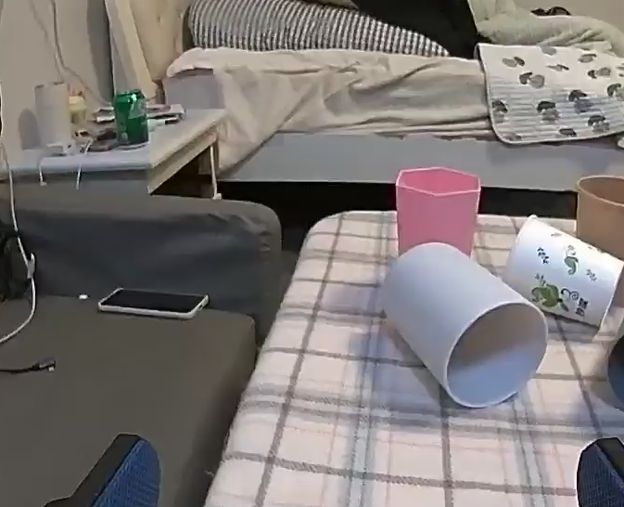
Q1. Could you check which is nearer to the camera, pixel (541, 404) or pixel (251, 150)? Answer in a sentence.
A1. Pixel (541, 404) is nearer.

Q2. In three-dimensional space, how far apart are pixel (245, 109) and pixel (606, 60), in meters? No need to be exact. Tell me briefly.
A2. Estimated: 1.1m.

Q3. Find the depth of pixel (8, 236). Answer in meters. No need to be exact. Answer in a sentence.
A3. The camera is 0.9m from pixel (8, 236).

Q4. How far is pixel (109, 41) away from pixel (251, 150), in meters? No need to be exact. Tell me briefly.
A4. Somewhere around 0.6m.

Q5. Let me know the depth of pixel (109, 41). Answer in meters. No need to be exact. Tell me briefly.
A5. Maybe 1.5m.

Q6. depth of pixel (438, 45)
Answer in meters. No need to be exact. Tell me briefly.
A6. Roughly 1.5m.

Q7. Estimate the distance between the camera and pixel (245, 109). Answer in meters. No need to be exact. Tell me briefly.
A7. 1.5m from the camera.

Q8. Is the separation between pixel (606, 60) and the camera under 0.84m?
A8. No.

